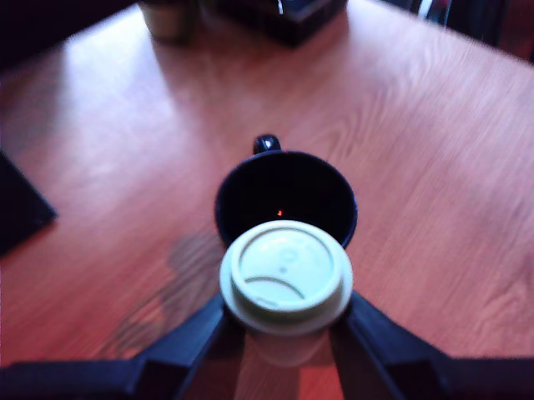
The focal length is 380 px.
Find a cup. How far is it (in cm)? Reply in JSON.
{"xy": [287, 201], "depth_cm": 27.9}
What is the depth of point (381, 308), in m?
0.28
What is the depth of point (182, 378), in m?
0.07
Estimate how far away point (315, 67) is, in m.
0.42
